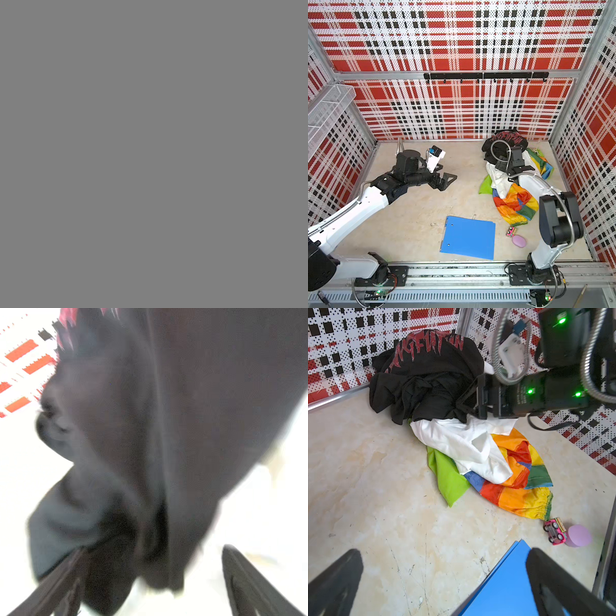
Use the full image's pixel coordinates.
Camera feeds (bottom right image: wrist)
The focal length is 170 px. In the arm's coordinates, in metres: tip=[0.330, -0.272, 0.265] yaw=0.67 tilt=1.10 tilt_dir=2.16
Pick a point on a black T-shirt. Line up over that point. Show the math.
Black T-shirt: pixel (425, 380)
Spot straight below the gripper: (417, 584)
Error right in the picture ~ -0.017 m (as if seen from straight overhead; perspective puts the point's pixel right of the landing spot)
Error up in the picture ~ 0.340 m
Picture right, in the arm's axes = (cos(yaw), sin(yaw)) = (cos(0.67), sin(0.67)) = (0.784, 0.621)
Picture up, in the arm's axes = (-sin(yaw), cos(yaw)) = (-0.621, 0.784)
Move = error right * picture right + error up * picture up = -0.017 * (0.784, 0.621) + 0.340 * (-0.621, 0.784) = (-0.224, 0.256) m
New position = tip + move = (0.330, -0.272) + (-0.224, 0.256) = (0.106, -0.016) m
Length of the move = sqrt((-0.224)**2 + 0.256**2) = 0.340 m
Lined up before moving (within 0.02 m)? 0.340 >= 0.02, so no
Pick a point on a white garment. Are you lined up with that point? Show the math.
White garment: pixel (466, 446)
Spot straight below the gripper: (417, 584)
Error right in the picture ~ 0.077 m
Error up in the picture ~ 0.215 m
Picture right, in the arm's axes = (cos(yaw), sin(yaw)) = (cos(0.67), sin(0.67)) = (0.784, 0.621)
Picture up, in the arm's axes = (-sin(yaw), cos(yaw)) = (-0.621, 0.784)
Move = error right * picture right + error up * picture up = 0.077 * (0.784, 0.621) + 0.215 * (-0.621, 0.784) = (-0.073, 0.216) m
New position = tip + move = (0.330, -0.272) + (-0.073, 0.216) = (0.257, -0.056) m
Length of the move = sqrt((-0.073)**2 + 0.216**2) = 0.228 m
Lined up (within 0.02 m)? 0.228 >= 0.02, so no
